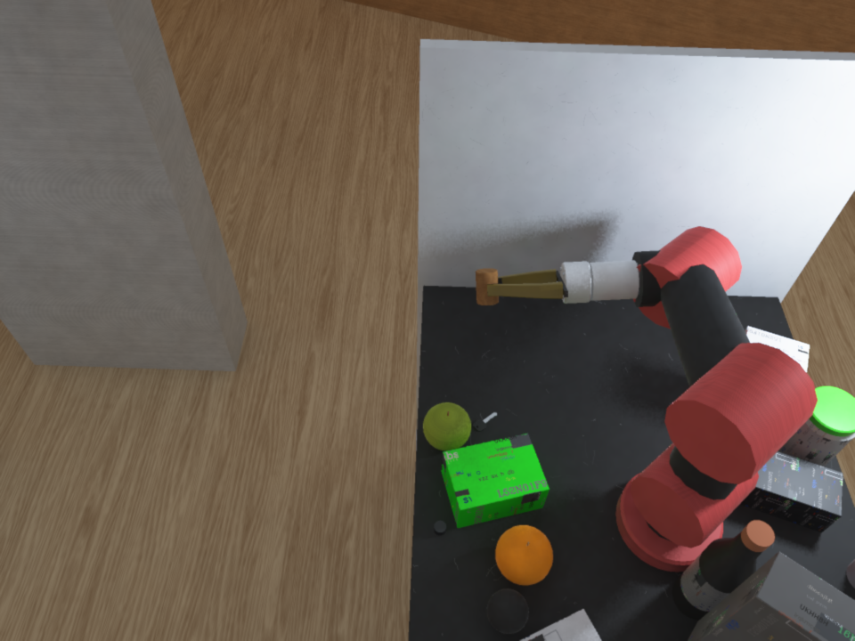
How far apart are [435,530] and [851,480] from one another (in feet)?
4.796

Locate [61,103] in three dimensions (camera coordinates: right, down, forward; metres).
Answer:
(-0.706, -0.419, 1.359)

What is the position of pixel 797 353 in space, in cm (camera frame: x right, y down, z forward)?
(53.6, 4.8, 101.8)

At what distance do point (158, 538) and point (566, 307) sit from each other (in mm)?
1202

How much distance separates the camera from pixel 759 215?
113.5 centimetres

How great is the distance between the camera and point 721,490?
2.756 feet

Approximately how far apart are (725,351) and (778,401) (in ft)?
0.306

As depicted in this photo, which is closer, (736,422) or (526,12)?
(736,422)

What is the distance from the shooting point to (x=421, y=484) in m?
1.053

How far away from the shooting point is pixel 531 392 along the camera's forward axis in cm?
115.7

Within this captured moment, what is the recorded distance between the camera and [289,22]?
329.0 centimetres

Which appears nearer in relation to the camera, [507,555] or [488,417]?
[507,555]

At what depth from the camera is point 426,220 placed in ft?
3.822

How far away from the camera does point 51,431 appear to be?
195.3cm

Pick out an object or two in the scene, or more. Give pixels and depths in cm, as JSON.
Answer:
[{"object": "box", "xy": [493, 480], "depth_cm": 98.9}, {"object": "bottle", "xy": [720, 570], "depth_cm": 83.0}]

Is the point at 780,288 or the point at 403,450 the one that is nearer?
the point at 780,288

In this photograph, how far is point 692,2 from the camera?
2817 millimetres

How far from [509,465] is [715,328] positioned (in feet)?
1.115
